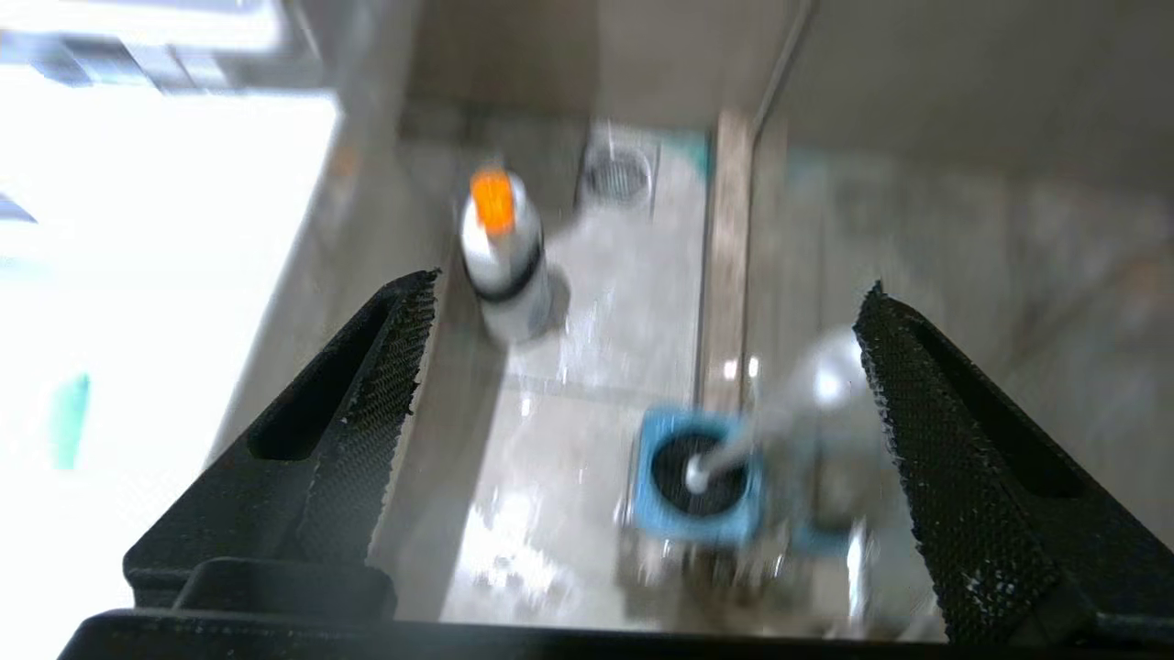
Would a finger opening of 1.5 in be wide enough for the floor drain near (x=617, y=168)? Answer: no
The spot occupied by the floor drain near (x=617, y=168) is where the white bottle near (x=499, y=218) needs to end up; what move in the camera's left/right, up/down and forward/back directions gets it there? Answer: right 4.0 in, up 5.0 in, forward 12.9 in
